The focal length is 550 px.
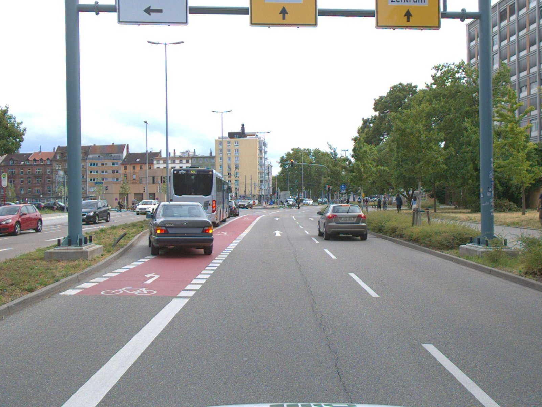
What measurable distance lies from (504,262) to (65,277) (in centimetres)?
947

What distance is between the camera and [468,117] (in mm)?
42774

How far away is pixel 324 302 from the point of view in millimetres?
8326

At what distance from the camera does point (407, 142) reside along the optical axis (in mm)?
20935

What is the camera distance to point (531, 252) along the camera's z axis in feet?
35.8

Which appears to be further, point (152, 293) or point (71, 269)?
point (71, 269)

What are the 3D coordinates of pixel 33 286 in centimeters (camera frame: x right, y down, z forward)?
(-373, 124, 869)

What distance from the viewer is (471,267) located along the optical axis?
1279 cm

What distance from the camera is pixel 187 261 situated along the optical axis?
1393 centimetres

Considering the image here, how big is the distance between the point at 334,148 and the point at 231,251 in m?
33.9

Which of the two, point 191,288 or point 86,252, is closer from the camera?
point 191,288

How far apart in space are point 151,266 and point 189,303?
4550mm

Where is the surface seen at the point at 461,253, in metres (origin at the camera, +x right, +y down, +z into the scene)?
(5.27, 1.32, 14.98)

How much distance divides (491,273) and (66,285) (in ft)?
27.9

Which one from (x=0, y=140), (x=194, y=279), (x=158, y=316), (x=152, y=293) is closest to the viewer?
(x=158, y=316)

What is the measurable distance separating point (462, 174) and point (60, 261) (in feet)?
115

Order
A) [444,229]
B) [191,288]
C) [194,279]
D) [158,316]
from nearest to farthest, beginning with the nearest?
[158,316], [191,288], [194,279], [444,229]

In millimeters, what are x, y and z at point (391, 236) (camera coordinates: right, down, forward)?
(4902, 1298, 22170)

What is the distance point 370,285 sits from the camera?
10058mm

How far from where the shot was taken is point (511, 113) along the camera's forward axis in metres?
36.1

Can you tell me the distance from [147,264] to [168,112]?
92.3 ft

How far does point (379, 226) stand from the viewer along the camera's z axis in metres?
25.4

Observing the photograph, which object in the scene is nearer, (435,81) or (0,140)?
(435,81)
